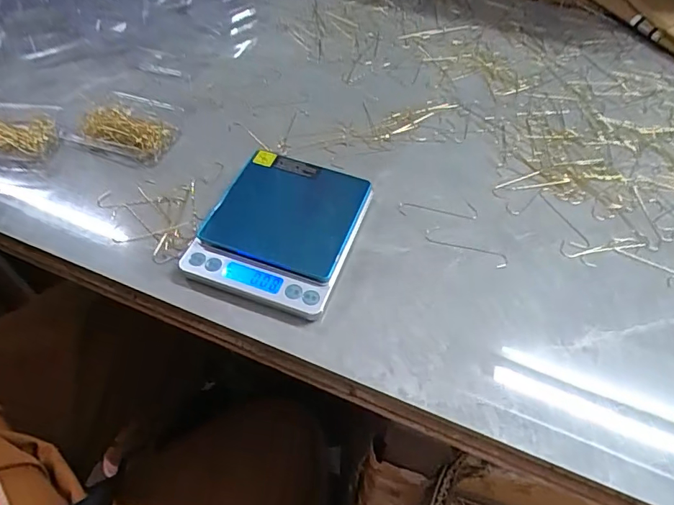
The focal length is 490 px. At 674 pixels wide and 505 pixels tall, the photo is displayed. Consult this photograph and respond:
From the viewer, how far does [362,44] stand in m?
0.57

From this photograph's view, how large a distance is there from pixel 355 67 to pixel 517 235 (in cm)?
26.3

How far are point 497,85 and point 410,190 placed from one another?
191 millimetres

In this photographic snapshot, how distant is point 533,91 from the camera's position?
0.51 m

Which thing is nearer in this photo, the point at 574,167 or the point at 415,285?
the point at 415,285

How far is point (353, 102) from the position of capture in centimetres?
48.2

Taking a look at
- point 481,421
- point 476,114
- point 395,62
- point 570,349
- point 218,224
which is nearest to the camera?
point 481,421

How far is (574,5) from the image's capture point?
62.1 centimetres

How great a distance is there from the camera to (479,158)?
17.29 inches

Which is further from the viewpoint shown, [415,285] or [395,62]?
[395,62]

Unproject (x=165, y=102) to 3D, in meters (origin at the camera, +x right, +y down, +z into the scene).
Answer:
(-0.161, -0.141, 0.457)

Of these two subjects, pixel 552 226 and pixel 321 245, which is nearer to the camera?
pixel 321 245

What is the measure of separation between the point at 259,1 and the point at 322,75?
17.8cm

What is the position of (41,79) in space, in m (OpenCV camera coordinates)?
(-0.285, -0.167, 0.472)

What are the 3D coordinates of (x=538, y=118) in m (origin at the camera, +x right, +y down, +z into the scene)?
(0.199, -0.133, 0.482)

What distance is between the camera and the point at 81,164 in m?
0.41

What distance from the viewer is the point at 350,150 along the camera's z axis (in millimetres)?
443

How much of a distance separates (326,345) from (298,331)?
0.071ft

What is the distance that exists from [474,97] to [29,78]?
1.432 feet

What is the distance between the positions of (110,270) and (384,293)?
19.5 centimetres

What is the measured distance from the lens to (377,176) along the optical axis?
417 millimetres

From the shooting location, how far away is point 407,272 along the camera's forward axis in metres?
0.36

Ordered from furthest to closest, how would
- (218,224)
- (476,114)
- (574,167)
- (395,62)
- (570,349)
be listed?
(395,62), (476,114), (574,167), (218,224), (570,349)
